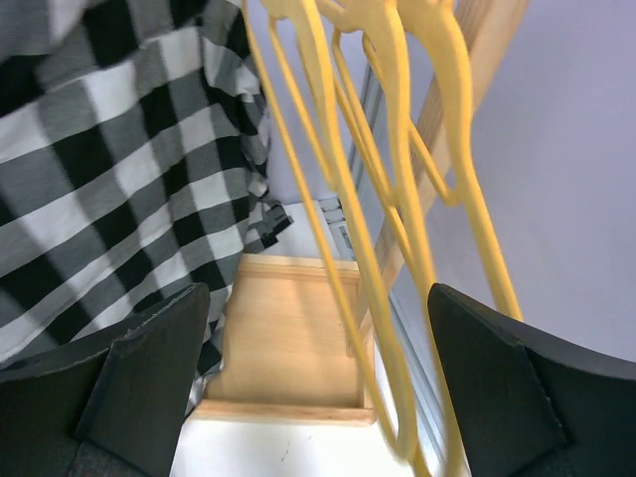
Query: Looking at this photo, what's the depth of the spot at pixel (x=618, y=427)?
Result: Approx. 0.056 meters.
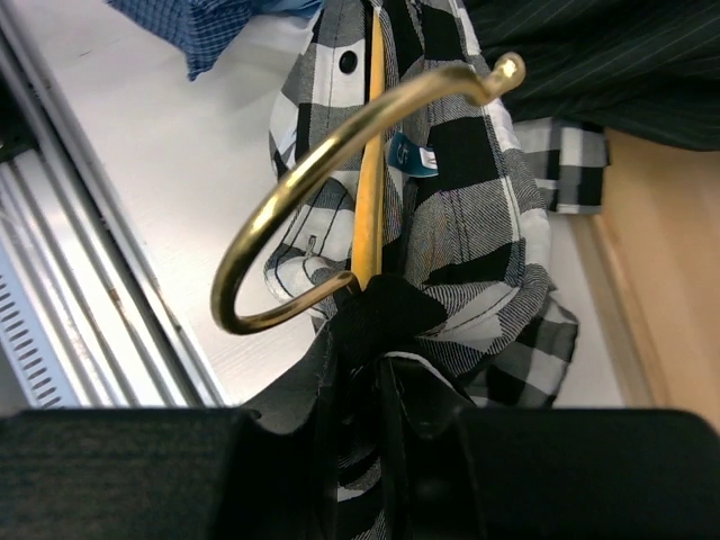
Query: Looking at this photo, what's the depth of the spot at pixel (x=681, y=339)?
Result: Approx. 0.457 meters.
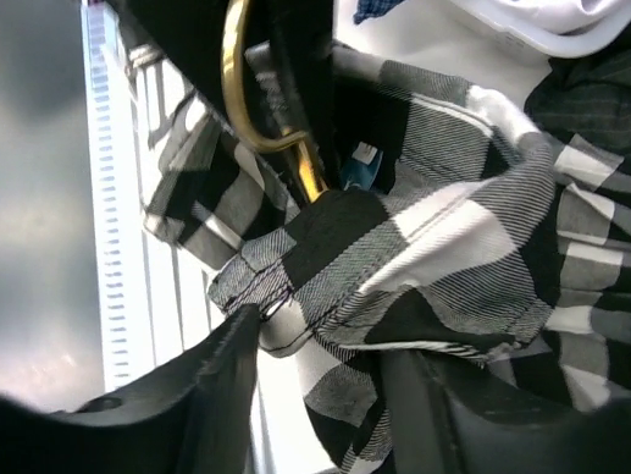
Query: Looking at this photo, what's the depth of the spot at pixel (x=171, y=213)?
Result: Approx. 0.213 meters.
